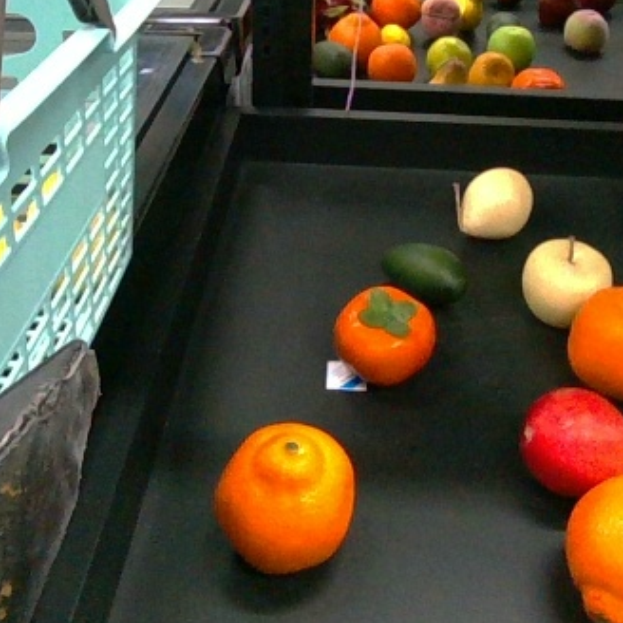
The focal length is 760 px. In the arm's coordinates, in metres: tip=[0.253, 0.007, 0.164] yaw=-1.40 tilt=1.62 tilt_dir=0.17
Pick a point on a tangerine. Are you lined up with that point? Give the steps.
Tangerine: at (287, 496)
Where the gripper would land if lowered straight down: below the image
Offset right in the image ≈ -0.024 m
Offset up in the image ≈ 0.253 m
Image right, in the arm's axes = (cos(yaw), sin(yaw)) = (cos(-1.40), sin(-1.40)) = (0.170, -0.985)
Image up, in the arm's axes = (-sin(yaw), cos(yaw)) = (0.985, 0.170)
Move = offset right * image right + offset up * image up = -0.024 * (0.170, -0.985) + 0.253 * (0.985, 0.170) = (0.245, 0.067) m
Target = tip + move = (0.253, 0.007) + (0.245, 0.067) = (0.498, 0.074) m
Distance to move = sqrt(0.245^2 + 0.067^2) = 0.254 m
Lined up (within 0.02 m)? 0.254 >= 0.02, so no
